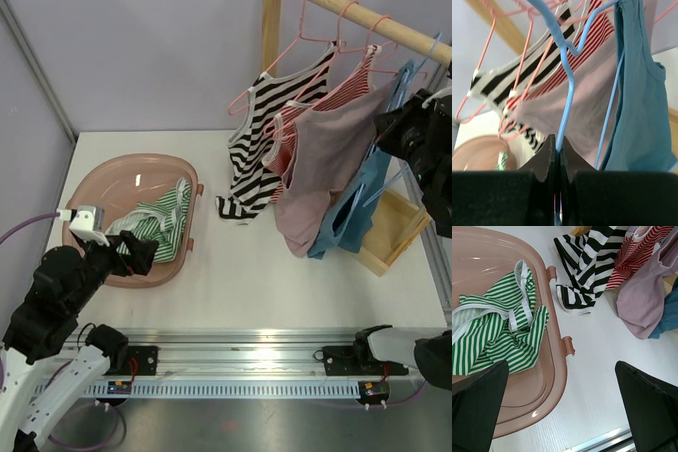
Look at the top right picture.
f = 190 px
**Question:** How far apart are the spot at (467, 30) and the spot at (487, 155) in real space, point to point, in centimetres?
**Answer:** 49.5

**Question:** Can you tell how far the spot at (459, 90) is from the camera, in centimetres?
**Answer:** 78.5

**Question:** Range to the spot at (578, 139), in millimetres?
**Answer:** 448

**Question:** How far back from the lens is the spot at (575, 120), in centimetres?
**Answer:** 38.0

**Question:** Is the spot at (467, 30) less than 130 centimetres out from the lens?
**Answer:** Yes.

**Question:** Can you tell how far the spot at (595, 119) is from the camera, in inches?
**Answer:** 16.3

